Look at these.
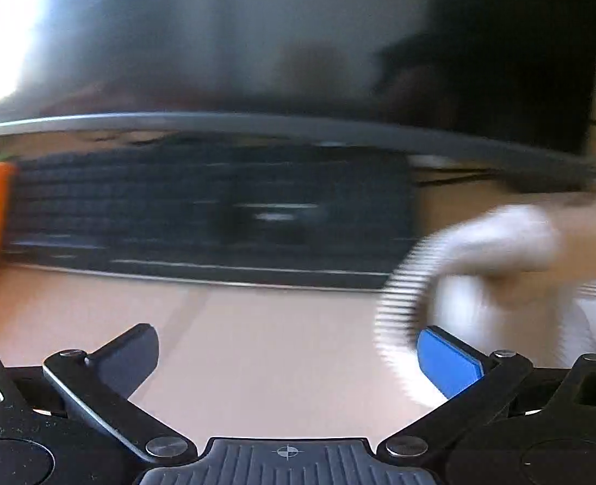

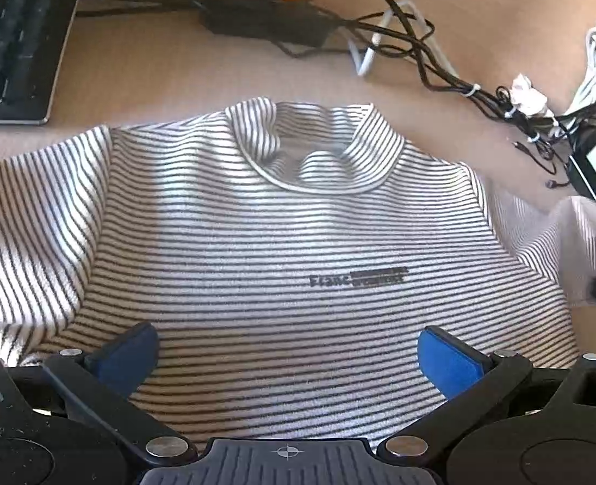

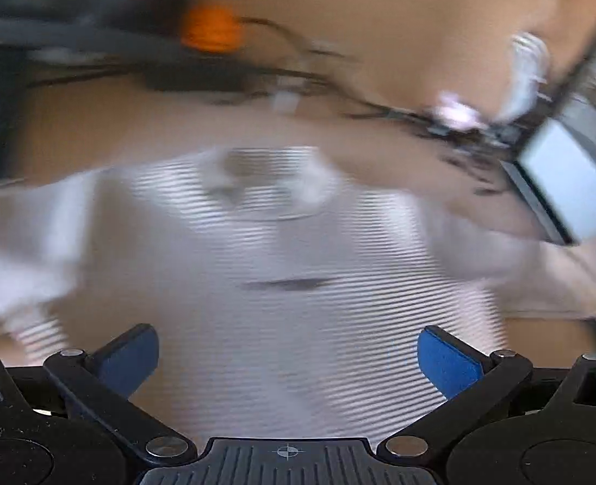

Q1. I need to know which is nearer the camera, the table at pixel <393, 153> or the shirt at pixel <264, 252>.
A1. the shirt

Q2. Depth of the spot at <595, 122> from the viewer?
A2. 469 millimeters

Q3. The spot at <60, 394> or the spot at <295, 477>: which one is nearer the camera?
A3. the spot at <295, 477>

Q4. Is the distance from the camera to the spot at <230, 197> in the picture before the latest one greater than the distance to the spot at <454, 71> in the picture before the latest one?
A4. no

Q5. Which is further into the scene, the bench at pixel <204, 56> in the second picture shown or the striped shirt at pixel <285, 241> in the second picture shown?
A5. the bench

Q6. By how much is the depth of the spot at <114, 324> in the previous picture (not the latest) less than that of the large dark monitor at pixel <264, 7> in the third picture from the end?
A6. 90 millimeters

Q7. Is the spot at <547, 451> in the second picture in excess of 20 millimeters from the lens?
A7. yes

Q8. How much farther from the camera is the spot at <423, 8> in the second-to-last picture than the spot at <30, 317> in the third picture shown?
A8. 195 millimeters

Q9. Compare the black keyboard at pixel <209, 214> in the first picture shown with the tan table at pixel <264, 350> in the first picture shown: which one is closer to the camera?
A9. the tan table

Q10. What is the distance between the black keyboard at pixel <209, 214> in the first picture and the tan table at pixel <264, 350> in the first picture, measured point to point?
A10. 109 millimeters

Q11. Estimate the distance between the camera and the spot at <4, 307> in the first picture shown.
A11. 275 millimeters

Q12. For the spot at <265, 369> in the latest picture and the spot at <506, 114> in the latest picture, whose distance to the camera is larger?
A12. the spot at <506, 114> in the latest picture

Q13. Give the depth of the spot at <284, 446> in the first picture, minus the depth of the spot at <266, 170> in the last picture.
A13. -222 millimeters

